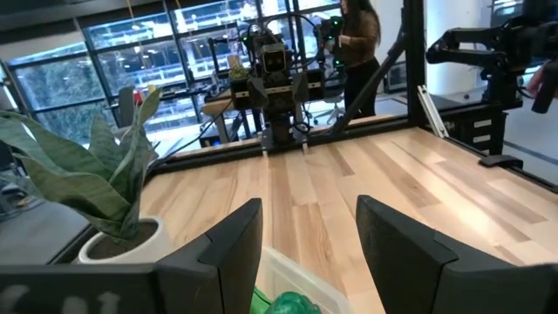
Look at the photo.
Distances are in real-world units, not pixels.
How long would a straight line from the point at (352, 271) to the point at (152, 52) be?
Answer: Just about 4.76 m.
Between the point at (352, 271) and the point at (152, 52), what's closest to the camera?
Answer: The point at (352, 271) is the nearer one.
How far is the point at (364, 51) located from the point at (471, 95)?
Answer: ~2.39 m
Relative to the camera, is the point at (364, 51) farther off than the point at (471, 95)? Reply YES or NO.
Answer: NO.
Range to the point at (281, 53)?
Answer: 0.56 m.
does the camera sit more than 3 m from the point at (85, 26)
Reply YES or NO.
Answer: YES.
